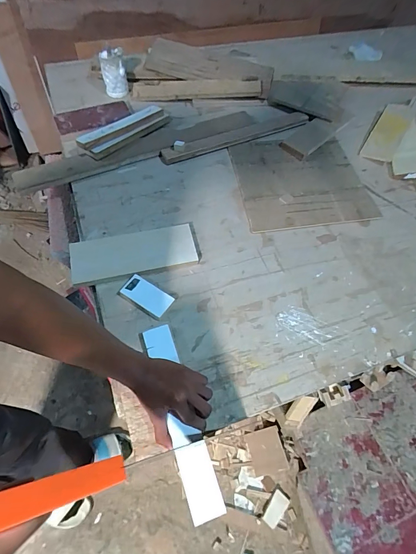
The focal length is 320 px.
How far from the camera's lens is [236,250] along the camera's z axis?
0.697 metres

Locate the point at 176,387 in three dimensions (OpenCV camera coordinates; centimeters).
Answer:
(-4.8, 16.8, 49.1)

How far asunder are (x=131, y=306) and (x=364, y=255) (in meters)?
0.507

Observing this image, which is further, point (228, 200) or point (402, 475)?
point (402, 475)

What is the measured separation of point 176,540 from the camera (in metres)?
0.985

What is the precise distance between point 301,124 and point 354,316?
1.843ft

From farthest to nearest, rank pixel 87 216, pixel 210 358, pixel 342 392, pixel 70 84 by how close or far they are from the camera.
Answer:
1. pixel 342 392
2. pixel 70 84
3. pixel 87 216
4. pixel 210 358

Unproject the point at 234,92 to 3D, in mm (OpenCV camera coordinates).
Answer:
(74, -515, 903)

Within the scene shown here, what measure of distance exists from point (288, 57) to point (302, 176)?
0.473m

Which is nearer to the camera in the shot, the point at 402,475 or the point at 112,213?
the point at 112,213

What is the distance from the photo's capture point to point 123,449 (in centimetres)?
107.1

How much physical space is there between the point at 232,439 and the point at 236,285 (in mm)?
717

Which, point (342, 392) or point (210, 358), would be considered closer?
point (210, 358)

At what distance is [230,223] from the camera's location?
729 mm

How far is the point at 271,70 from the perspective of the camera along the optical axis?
37.17 inches

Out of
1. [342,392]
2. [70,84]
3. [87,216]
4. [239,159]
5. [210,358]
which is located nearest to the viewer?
[210,358]

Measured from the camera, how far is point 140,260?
64.2cm

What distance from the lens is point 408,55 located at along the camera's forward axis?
1065 millimetres

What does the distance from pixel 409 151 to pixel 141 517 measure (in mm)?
1315

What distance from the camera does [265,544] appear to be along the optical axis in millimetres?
979

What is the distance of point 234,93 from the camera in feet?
2.966

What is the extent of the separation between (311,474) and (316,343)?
0.634 metres

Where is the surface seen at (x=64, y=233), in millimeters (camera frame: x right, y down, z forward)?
(-346, -104, 783)
